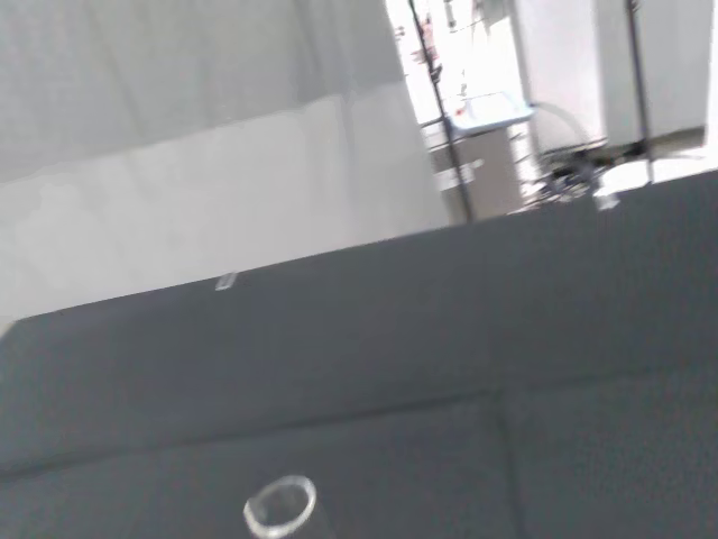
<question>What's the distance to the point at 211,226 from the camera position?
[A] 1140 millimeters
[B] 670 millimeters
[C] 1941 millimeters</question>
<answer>C</answer>
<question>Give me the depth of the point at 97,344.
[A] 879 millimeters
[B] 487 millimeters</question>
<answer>A</answer>
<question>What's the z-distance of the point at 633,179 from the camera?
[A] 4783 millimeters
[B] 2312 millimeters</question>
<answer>B</answer>
